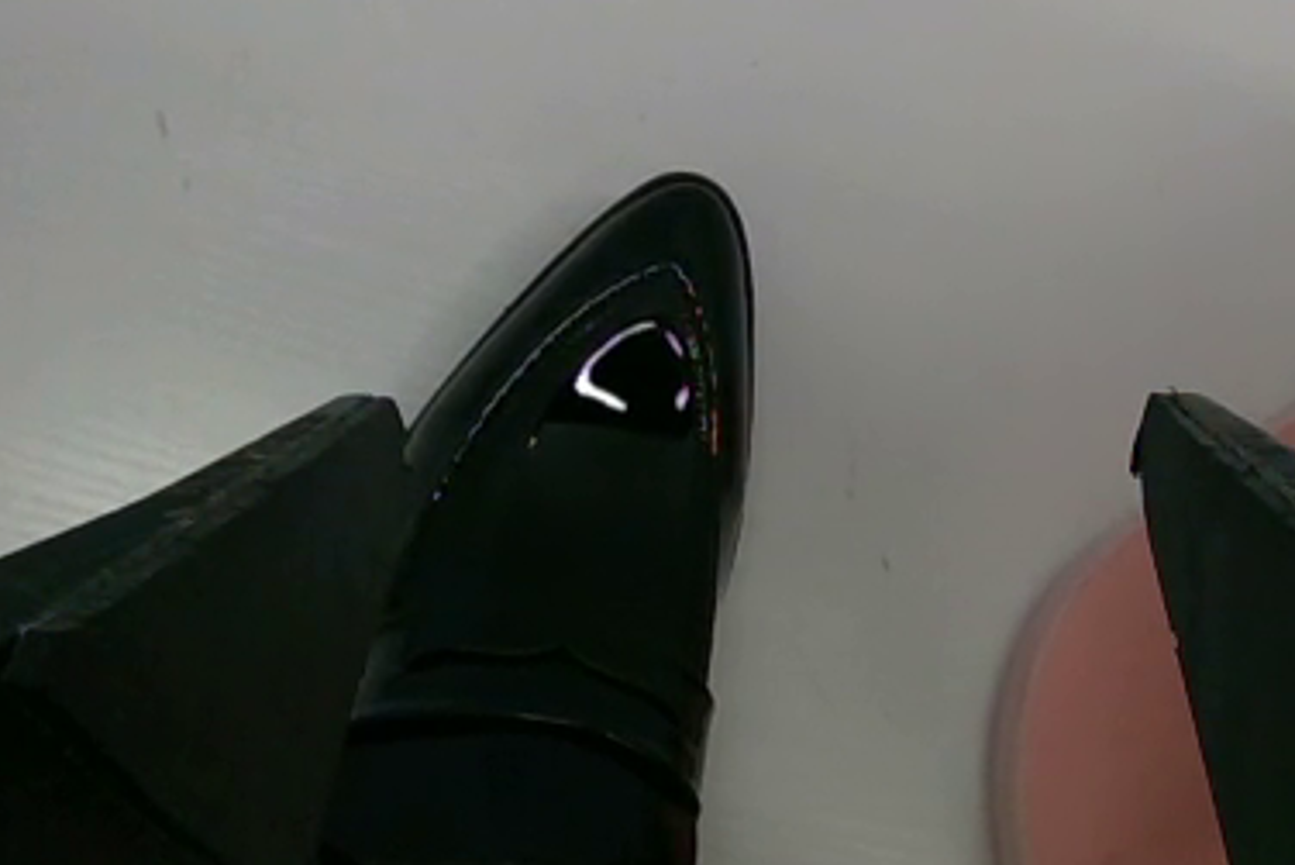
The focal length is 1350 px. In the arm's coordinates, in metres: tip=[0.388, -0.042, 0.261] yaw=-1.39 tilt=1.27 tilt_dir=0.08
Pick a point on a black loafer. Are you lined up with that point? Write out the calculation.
Black loafer: pixel (511, 835)
Where the gripper would land if lowered straight down: (569, 604)
Gap right in the image ≈ -0.011 m
Gap up in the image ≈ -0.047 m
Image right, in the arm's axes = (cos(yaw), sin(yaw)) = (cos(-1.39), sin(-1.39)) = (0.180, -0.984)
Image up, in the arm's axes = (-sin(yaw), cos(yaw)) = (0.984, 0.180)
Move = gap right * image right + gap up * image up = -0.011 * (0.180, -0.984) + (-0.047) * (0.984, 0.180) = (-0.048, 0.002) m
New position = tip + move = (0.388, -0.042) + (-0.048, 0.002) = (0.340, -0.040) m
Length of the move = sqrt((-0.048)^2 + 0.002^2) = 0.048 m
Lined up (within 0.02 m)? 0.048 >= 0.02, so no
